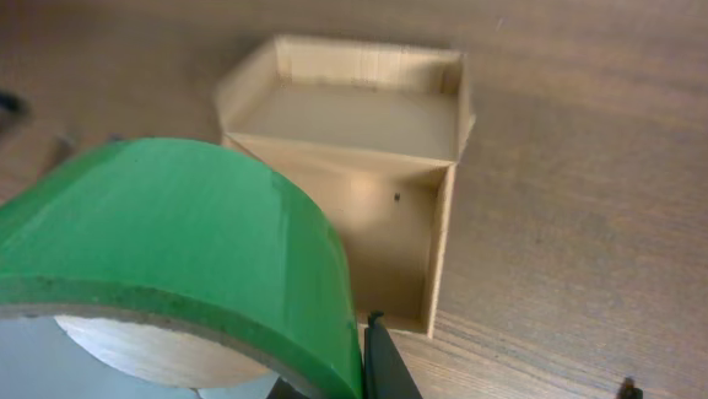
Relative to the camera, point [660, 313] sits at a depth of 369 mm.
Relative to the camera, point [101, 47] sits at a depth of 488 mm.
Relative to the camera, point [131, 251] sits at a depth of 58 mm.
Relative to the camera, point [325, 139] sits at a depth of 341 mm.
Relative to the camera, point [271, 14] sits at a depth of 466 mm.
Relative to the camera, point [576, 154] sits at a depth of 400 mm.
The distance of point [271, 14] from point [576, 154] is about 370 mm.
